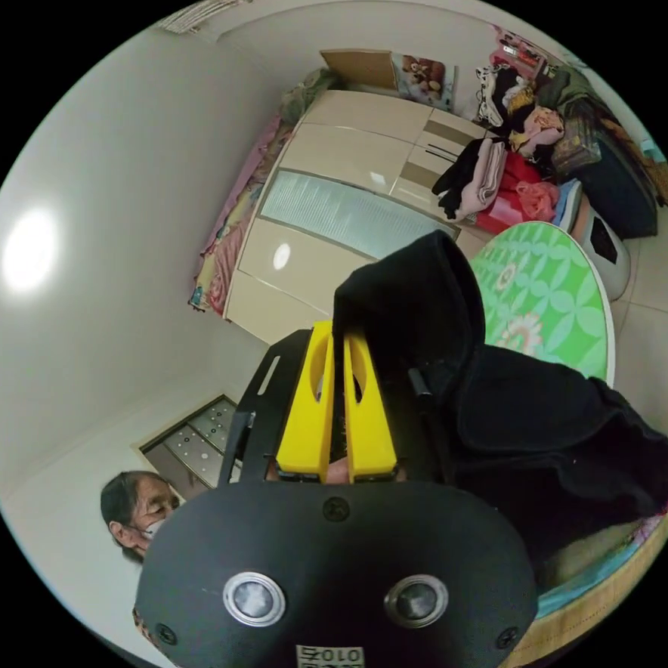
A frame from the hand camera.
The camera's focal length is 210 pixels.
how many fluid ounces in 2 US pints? 2 US pints is 32 US fluid ounces.
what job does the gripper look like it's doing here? It seems to be handling a piece of black cloth, possibly folding or sorting laundry.
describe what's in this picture A fisheye view of a room shows a black gripper with yellow jaws by some black fabric, with a green patterned round table, a cream cabinet, piled clothes and a person wearing a mask.
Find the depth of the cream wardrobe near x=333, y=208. approx. 1.37 meters
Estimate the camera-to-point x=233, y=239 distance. approx. 1.69 meters
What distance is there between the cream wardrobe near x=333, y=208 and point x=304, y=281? approx. 0.57 meters
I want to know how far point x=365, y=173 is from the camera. approx. 1.25 meters
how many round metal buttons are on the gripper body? There are two round metal buttons on it.
